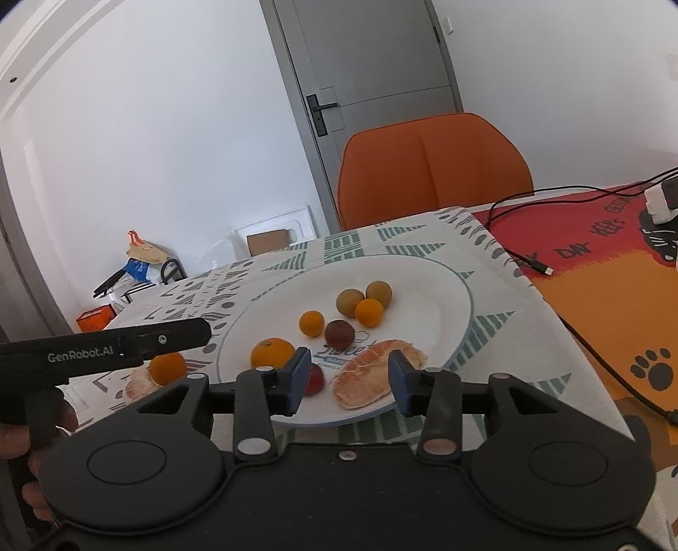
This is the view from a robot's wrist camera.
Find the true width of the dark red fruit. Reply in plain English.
Best guess: 2.4 cm.
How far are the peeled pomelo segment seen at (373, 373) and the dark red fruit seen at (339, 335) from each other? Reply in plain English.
The distance is about 5.5 cm.
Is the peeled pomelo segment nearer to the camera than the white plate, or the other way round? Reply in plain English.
The peeled pomelo segment is closer.
